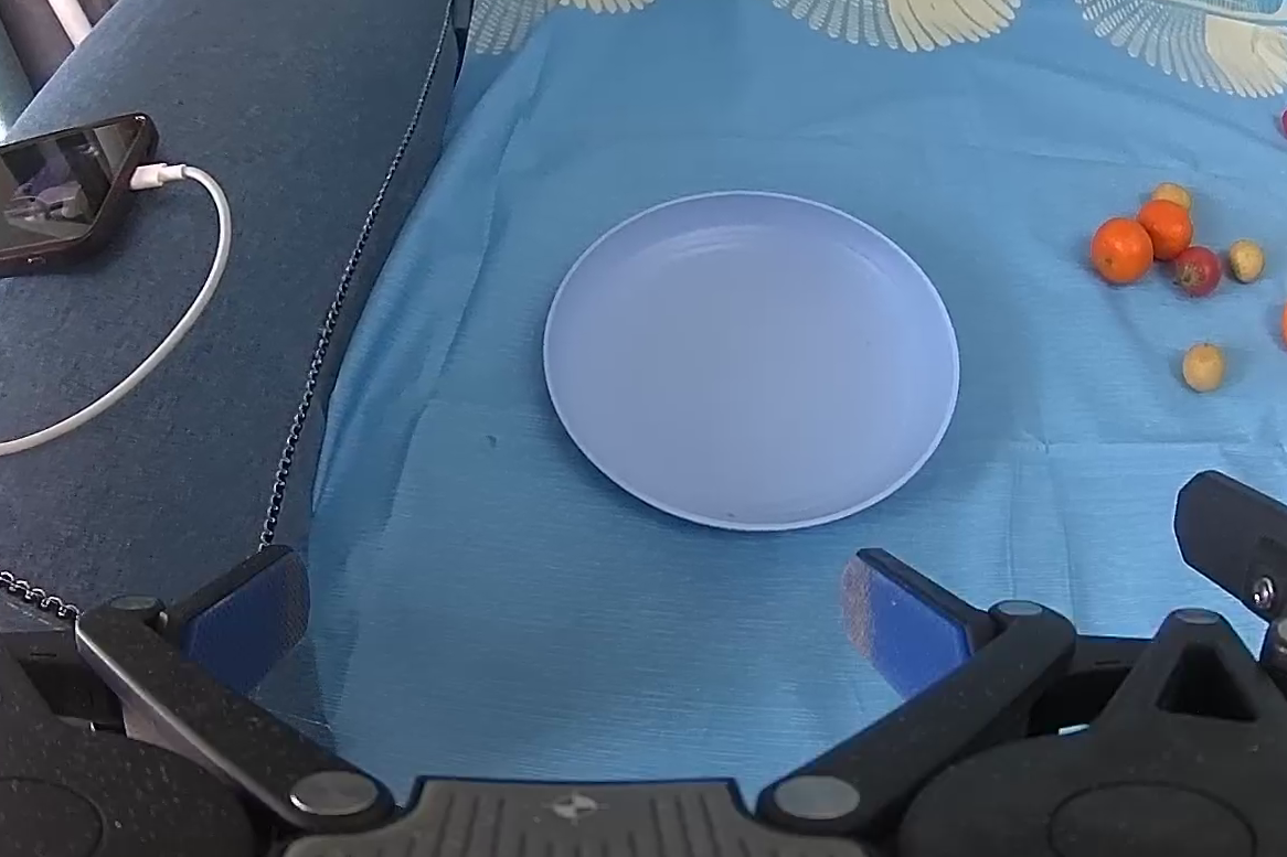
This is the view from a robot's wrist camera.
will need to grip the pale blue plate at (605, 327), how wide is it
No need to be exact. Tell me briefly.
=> The pale blue plate at (605, 327) measures 19 centimetres across.
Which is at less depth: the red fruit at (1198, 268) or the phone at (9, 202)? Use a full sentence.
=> In the depth comparison of the red fruit at (1198, 268) and the phone at (9, 202), the closer one is the phone.
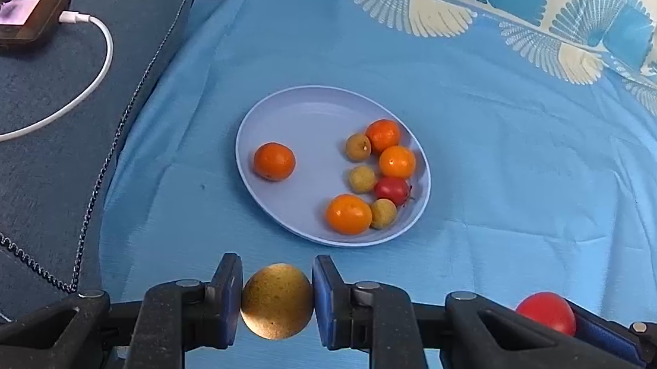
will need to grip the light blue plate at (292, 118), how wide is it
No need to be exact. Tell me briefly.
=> The light blue plate at (292, 118) measures 19 centimetres across.
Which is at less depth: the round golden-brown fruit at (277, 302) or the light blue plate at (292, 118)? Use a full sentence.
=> In the depth comparison of the round golden-brown fruit at (277, 302) and the light blue plate at (292, 118), the closer one is the round golden-brown fruit.
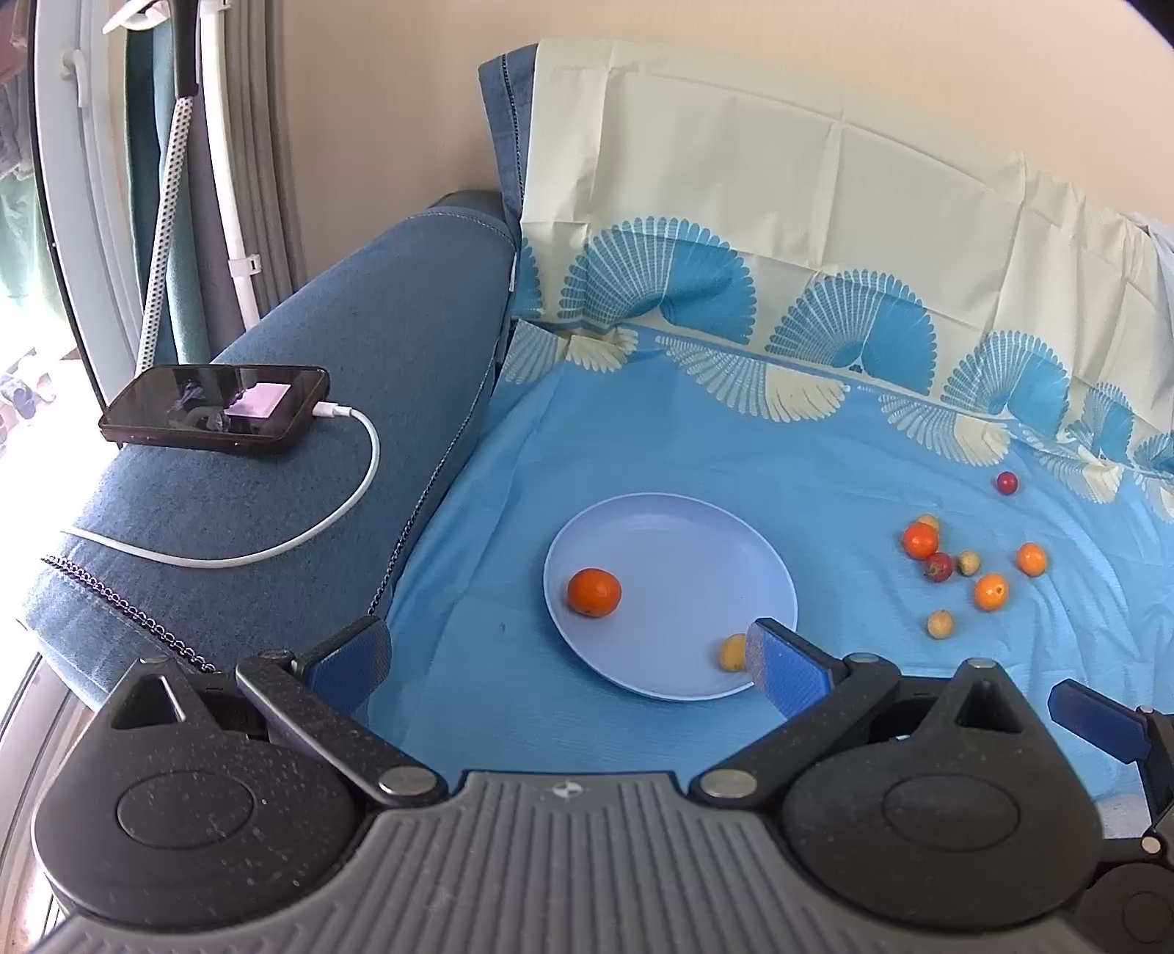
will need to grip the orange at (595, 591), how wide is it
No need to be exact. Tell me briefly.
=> The orange at (595, 591) measures 4 centimetres across.
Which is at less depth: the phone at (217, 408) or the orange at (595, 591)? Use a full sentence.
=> In the depth comparison of the phone at (217, 408) and the orange at (595, 591), the closer one is the phone.
